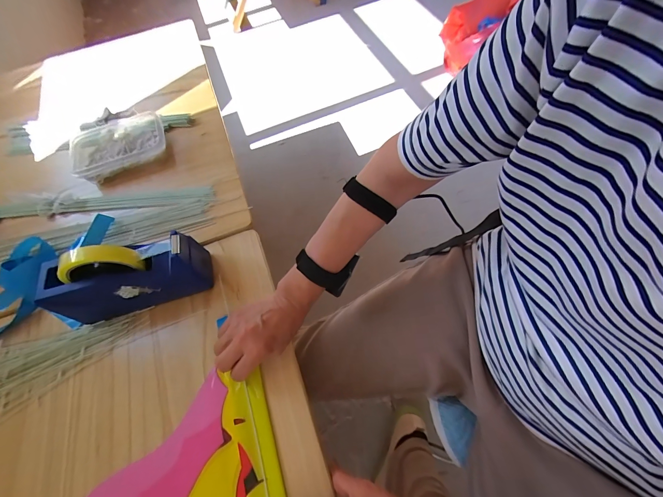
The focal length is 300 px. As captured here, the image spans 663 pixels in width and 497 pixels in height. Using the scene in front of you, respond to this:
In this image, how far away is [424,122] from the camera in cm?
28.7

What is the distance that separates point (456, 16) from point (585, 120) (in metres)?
1.54

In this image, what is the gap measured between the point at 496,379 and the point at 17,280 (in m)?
0.70

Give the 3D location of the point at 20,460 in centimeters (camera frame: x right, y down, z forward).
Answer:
(-40.3, 27.5, 39.5)

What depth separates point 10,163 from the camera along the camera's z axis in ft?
2.11

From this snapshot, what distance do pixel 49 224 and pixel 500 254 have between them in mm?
761

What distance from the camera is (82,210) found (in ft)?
1.91

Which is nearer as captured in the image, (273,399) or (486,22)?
(273,399)

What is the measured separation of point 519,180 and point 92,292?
513mm

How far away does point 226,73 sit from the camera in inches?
84.44

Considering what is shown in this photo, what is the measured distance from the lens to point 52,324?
0.48 m

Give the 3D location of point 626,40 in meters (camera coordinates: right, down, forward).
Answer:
(0.149, -0.105, 0.153)

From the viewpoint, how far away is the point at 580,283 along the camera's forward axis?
229mm

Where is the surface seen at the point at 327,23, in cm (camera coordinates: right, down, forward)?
(-2.7, -136.4, 184.1)

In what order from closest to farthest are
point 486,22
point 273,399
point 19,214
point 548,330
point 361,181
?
point 548,330 → point 361,181 → point 273,399 → point 19,214 → point 486,22

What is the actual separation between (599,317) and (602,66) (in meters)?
0.17

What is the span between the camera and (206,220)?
0.54m

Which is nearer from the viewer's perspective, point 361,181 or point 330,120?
point 361,181

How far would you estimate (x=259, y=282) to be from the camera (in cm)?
47.1

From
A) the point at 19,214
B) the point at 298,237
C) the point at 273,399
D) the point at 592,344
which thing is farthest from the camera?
the point at 298,237

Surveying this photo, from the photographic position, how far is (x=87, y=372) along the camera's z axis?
441mm

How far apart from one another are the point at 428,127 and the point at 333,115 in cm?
123.9

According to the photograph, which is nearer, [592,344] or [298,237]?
[592,344]
